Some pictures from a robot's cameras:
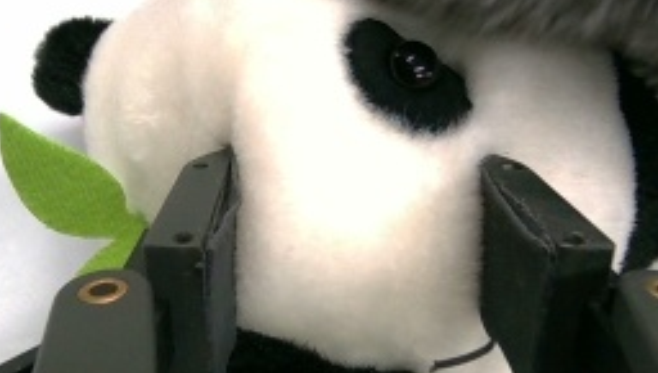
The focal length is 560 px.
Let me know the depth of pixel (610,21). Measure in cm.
9.8 centimeters
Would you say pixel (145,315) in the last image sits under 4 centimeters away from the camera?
no
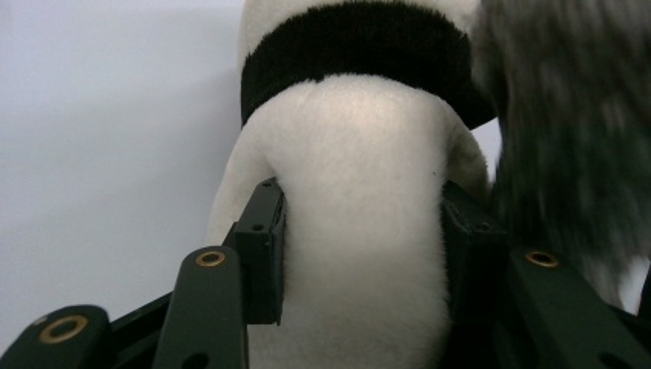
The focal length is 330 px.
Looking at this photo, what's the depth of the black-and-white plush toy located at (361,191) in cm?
8.7 centimeters
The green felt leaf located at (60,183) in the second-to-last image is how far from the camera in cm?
11.8 centimeters
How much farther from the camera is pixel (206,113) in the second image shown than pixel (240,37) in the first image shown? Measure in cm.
11.4 centimeters
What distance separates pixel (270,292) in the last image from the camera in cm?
7.6 centimeters
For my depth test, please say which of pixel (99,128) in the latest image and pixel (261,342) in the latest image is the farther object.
pixel (99,128) in the latest image
